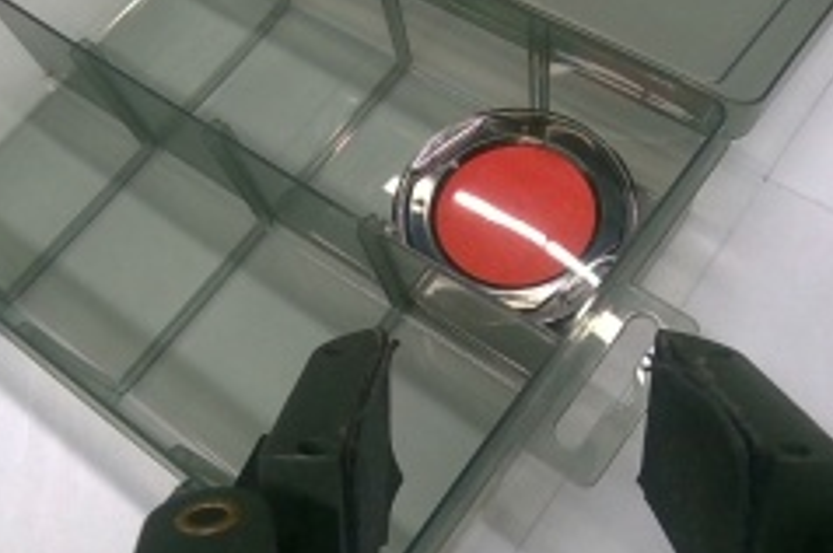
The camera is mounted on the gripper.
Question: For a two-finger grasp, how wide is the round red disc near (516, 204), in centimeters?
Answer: 4.0 centimeters.

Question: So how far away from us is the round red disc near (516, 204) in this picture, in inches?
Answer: 7.5 inches.

